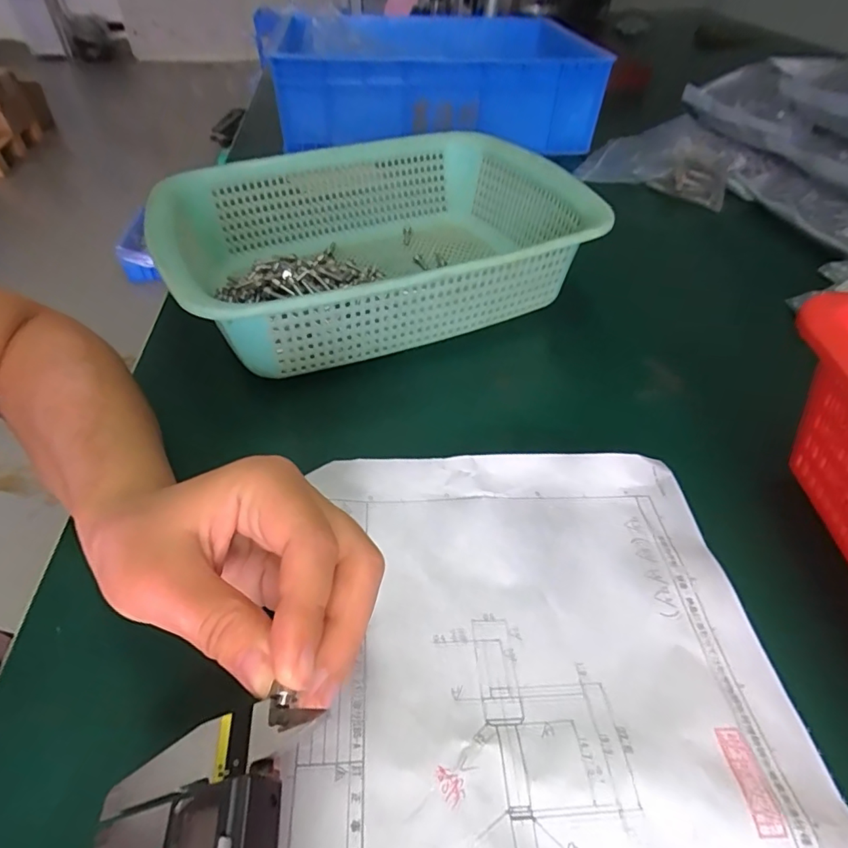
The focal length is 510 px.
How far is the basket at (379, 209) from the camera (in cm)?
39.5
